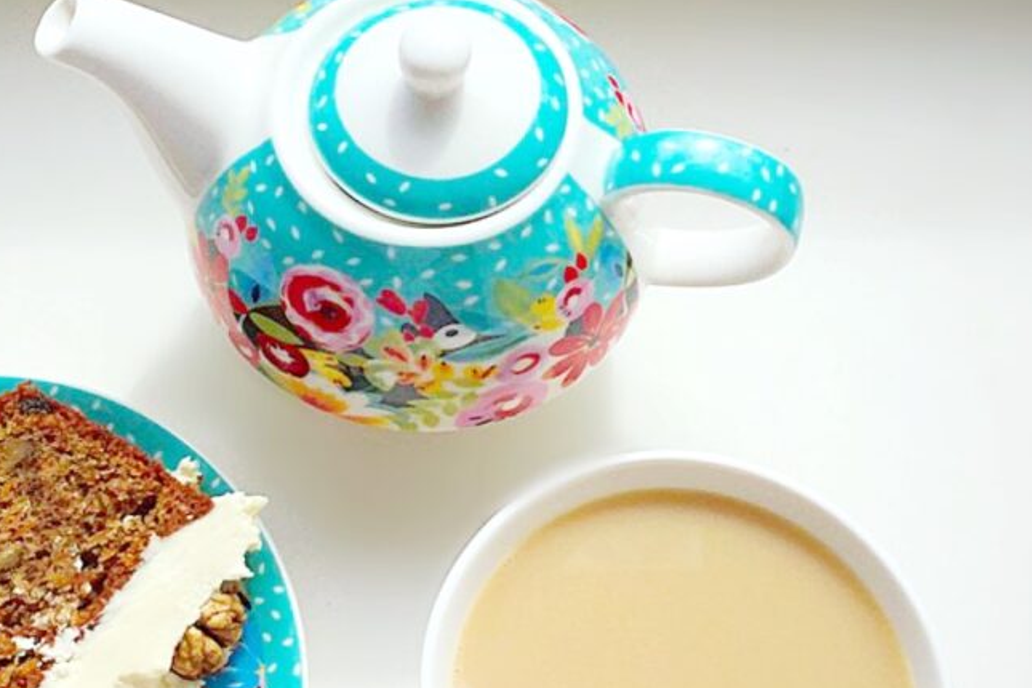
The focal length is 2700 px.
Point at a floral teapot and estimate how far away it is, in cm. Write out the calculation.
Location: (428, 192)
Opposite edges: (34, 42), (781, 264)
Size in pixels = sqrt((781 - 34)^2 + (264 - 42)^2) = 779 px
Real size: about 16.7 cm
Depth = focal length * real size / size in pixels = 2700 * 16.7 / 779 = 57.9 cm
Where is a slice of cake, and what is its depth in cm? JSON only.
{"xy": [21, 621], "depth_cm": 62.1}
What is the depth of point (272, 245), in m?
0.581
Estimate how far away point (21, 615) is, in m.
0.622
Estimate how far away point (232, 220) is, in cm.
58.5
